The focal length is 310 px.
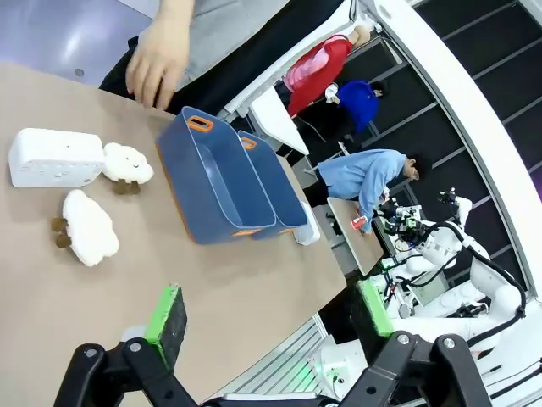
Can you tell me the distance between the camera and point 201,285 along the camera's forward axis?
516 mm

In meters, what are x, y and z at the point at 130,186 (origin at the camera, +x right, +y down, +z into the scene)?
(-0.231, -0.036, 0.471)

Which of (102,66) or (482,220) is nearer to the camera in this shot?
(102,66)

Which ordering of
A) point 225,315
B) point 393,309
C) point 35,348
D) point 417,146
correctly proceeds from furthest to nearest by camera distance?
point 417,146 → point 393,309 → point 225,315 → point 35,348

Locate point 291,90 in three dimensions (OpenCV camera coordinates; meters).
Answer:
(0.168, -0.936, 2.321)

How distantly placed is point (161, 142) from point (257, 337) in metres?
0.43

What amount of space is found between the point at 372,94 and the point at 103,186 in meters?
3.14

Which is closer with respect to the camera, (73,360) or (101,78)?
(73,360)

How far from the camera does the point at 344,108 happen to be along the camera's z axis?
3133mm

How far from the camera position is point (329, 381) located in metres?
0.92

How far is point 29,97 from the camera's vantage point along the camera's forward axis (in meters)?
0.36

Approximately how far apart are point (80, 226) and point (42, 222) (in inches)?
2.26

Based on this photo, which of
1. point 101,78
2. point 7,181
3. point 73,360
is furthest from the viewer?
point 101,78

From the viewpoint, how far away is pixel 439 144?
4258 millimetres

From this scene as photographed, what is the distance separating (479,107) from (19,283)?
5106 mm

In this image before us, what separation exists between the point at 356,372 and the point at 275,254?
538 millimetres

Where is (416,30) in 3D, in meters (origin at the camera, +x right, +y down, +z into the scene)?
(2.381, -2.908, 4.041)

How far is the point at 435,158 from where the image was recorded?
4.30 meters

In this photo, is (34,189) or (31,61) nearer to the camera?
(34,189)

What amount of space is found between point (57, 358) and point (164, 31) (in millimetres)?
495

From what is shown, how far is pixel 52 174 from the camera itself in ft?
1.05

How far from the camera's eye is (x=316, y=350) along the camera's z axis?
1.01 meters

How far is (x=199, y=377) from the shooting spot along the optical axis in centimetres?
40.4
